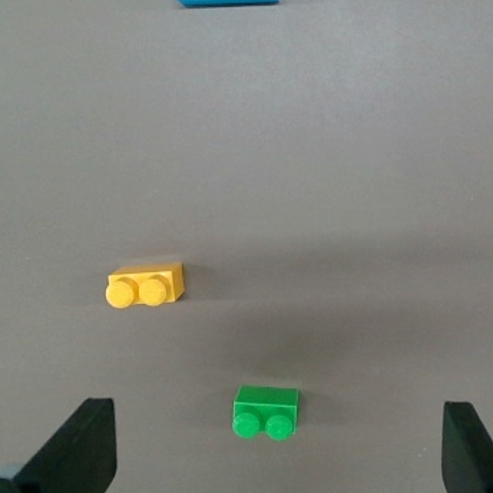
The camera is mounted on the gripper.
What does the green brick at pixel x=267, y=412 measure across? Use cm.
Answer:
4.5 cm.
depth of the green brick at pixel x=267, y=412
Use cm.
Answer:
55.3 cm.
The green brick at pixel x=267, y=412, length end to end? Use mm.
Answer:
66 mm.
